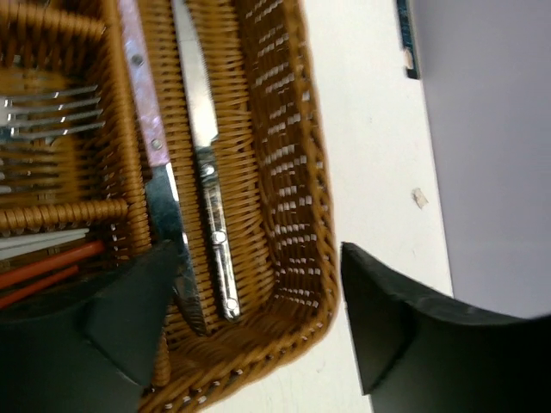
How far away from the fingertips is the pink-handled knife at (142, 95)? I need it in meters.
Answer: The gap is 0.095 m.
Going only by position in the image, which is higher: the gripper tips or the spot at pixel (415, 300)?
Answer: The gripper tips are higher in the image.
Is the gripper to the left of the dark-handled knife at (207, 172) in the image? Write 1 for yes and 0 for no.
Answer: 0
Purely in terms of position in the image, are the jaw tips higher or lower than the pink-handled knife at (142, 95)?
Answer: In the image, the jaw tips appear lower than the pink-handled knife at (142, 95).
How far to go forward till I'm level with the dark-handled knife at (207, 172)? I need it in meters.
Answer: Around 0.084 m to go.
